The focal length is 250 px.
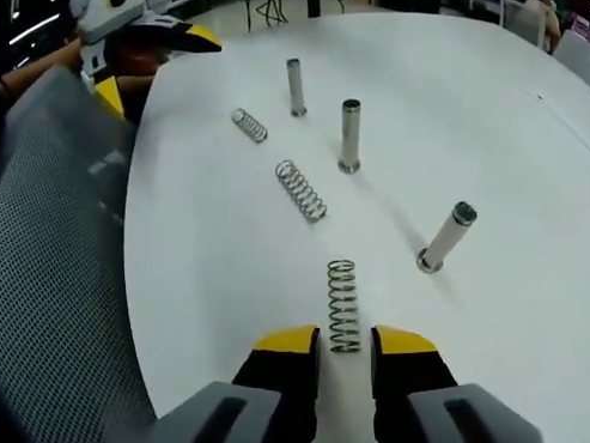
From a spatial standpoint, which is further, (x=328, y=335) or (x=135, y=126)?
(x=135, y=126)

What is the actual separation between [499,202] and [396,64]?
0.844 ft

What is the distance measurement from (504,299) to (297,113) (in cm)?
24.0

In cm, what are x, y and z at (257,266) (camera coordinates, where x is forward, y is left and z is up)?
(15.9, 2.4, -2.8)

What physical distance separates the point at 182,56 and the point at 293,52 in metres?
0.310

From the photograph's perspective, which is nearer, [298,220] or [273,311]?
[273,311]

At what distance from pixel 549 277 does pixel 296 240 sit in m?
0.193

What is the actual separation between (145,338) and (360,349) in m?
0.144

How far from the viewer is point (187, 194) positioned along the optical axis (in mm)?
204

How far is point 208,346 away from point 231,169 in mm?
141

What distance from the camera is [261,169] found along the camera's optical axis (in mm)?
204

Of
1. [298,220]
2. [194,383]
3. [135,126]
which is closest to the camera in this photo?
[194,383]

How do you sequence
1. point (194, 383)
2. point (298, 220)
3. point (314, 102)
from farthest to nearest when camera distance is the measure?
point (314, 102), point (298, 220), point (194, 383)

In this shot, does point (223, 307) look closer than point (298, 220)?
Yes

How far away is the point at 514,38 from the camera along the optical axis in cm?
46.3

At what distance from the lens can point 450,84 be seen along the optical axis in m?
0.255

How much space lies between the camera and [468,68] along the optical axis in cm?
28.6

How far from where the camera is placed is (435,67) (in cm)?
28.4

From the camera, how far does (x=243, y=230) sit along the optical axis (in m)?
0.175

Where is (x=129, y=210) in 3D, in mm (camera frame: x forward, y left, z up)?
(211, 164, 11)

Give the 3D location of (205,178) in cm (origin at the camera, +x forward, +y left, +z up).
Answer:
(21.0, 7.9, 3.6)

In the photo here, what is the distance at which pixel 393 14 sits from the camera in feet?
1.611

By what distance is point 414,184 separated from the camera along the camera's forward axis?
173 mm
